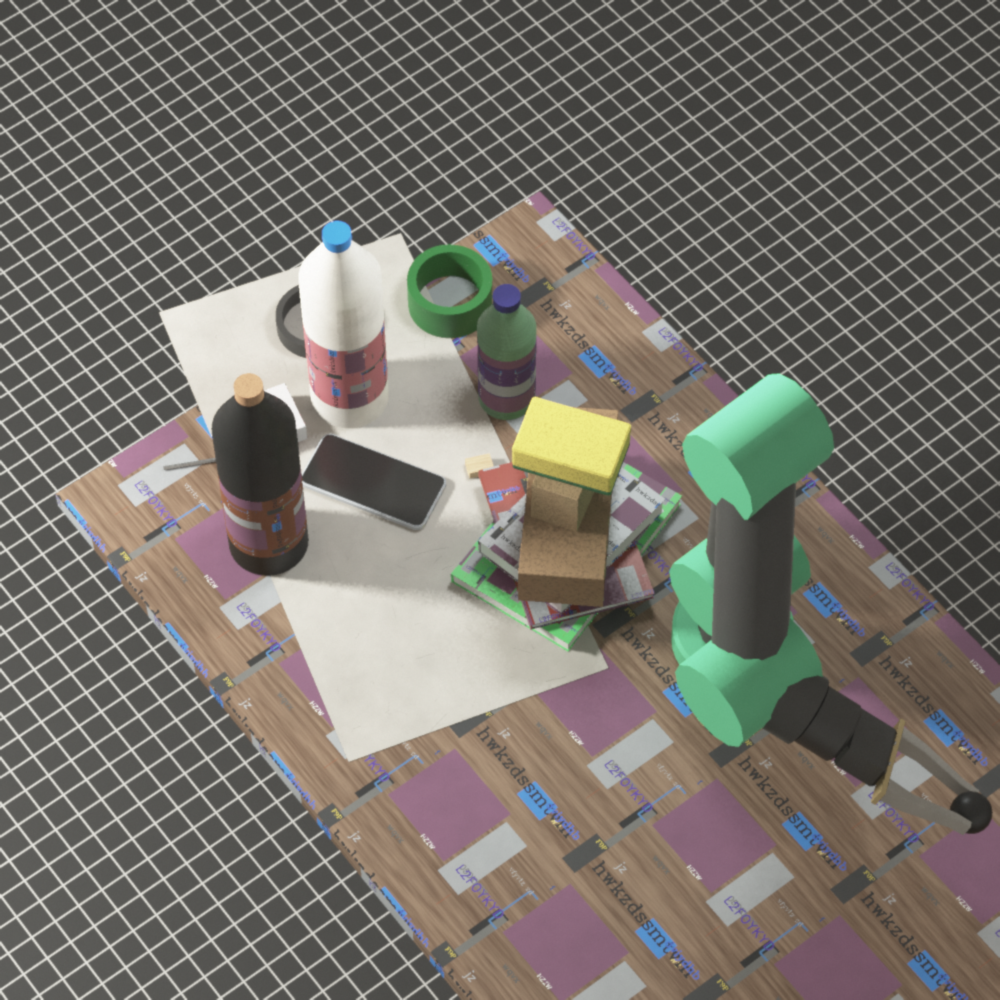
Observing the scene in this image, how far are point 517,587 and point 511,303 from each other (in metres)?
0.305

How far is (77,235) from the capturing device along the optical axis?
14.945 ft

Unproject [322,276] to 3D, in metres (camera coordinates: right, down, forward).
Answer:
(-0.187, -0.235, 3.293)

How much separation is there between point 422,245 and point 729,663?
1.611 metres

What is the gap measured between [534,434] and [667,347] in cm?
36.8

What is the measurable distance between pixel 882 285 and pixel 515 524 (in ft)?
4.235

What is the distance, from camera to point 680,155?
4627 millimetres

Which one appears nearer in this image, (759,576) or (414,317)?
(759,576)

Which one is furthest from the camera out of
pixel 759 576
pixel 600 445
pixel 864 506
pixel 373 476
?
pixel 864 506

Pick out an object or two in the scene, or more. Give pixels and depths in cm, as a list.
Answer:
- bottle (506, 355): 340.1 cm

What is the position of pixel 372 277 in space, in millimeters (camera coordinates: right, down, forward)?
(-135, -236, 3314)

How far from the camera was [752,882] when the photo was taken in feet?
10.563

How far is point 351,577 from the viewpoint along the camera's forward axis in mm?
3407

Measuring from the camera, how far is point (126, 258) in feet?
14.874

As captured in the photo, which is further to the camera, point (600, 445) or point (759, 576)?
point (600, 445)

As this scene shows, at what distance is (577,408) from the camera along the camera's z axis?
3.385 m

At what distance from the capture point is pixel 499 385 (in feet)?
11.330

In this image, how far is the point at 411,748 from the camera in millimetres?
3300
